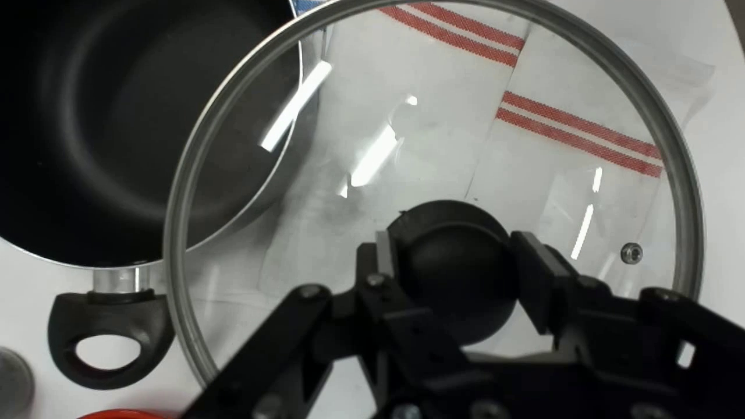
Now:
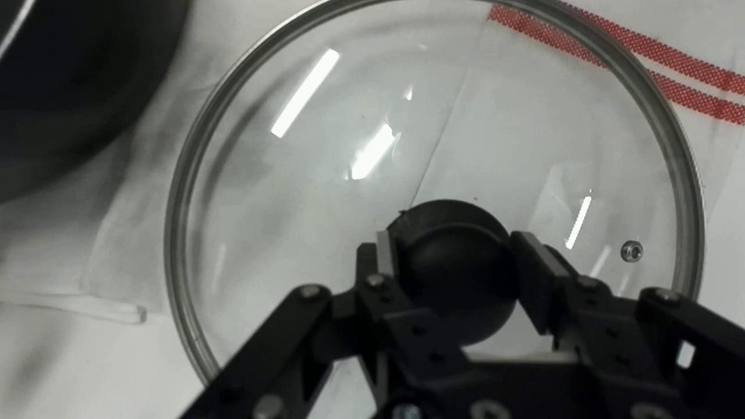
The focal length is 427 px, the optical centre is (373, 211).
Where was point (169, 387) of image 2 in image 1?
hidden
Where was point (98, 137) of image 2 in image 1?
[268, 201]
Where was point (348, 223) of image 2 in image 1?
hidden
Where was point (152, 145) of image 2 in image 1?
[292, 202]
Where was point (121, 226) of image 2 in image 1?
[274, 252]
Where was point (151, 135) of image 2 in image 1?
[291, 195]
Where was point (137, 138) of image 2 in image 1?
[282, 197]
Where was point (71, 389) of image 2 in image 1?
hidden
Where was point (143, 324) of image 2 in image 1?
hidden
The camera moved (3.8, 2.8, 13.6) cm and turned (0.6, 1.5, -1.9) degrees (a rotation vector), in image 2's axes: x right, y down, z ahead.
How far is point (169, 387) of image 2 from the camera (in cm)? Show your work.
Same point in image 1: hidden, so can't triangulate
Estimated depth ≈ 23.3 cm
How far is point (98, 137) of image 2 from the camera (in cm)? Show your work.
Same point in image 1: (268, 201)
Lens distortion: small
With the camera's turn undone = (268, 201) rotated by (-0.6, -1.5, 1.9) degrees = (256, 202)
Shift in x = 256 − 98 = 158 px
Pixels from centre = 256 − 373 = -117 px
Depth = (focal length × move right − pixels from centre × move ahead) ÷ shift = (427 × 3.8 − (-117) × 13.6) ÷ 158 = (1622.6 − (-1591.2)) ÷ 158 = 3213.8 ÷ 158 = 20.3 cm
